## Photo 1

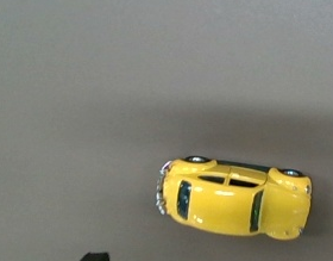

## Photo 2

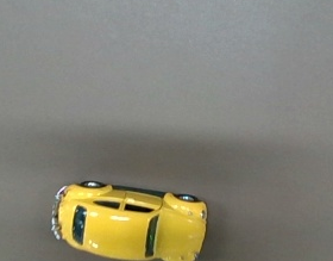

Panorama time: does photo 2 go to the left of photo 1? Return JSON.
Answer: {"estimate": "no"}
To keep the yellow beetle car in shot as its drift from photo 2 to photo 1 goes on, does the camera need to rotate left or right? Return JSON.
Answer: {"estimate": "right"}
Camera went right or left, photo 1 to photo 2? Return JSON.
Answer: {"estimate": "right"}
